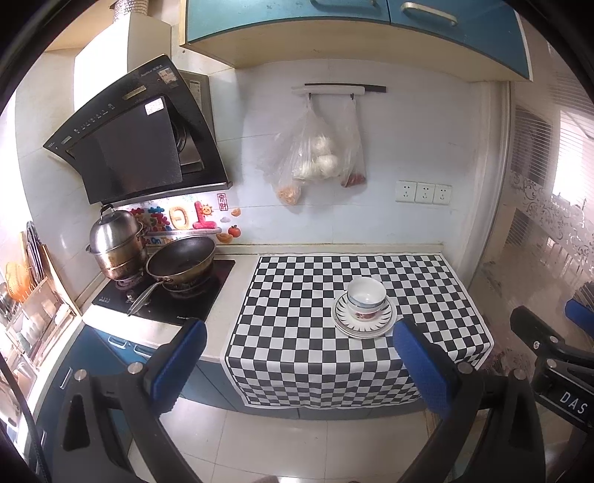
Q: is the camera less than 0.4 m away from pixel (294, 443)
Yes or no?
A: no
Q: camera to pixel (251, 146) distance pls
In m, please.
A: Pixel (251, 146) sits about 0.791 m away.
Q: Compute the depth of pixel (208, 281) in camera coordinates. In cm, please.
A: Approximately 87.8 cm.
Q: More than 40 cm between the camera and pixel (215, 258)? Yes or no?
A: yes
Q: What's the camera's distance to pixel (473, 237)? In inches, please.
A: The camera is 28.7 in from pixel (473, 237).
